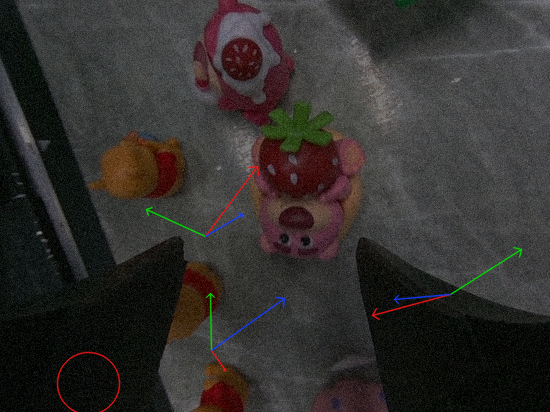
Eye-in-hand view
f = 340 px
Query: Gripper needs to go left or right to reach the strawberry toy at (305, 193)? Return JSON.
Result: {"estimate": "right"}
